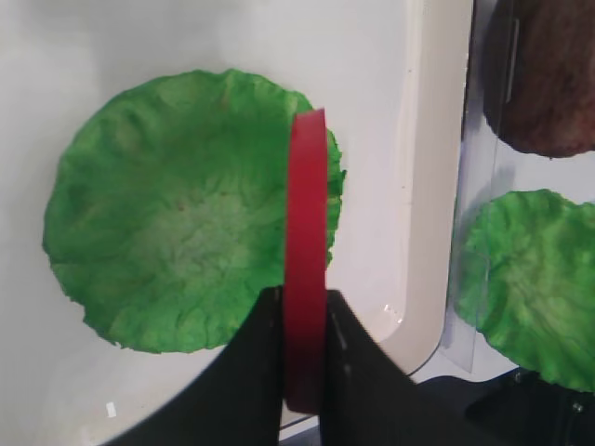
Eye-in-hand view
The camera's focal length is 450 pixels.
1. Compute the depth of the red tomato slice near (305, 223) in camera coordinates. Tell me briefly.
Approximately 9.2 cm.
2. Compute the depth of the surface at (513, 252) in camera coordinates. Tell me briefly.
Approximately 26.7 cm.
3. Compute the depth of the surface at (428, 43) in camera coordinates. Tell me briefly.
Approximately 22.4 cm.
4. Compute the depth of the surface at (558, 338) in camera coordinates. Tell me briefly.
Approximately 25.8 cm.
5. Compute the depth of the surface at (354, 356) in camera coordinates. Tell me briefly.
Approximately 8.3 cm.
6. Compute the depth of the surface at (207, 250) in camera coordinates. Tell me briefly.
Approximately 19.0 cm.
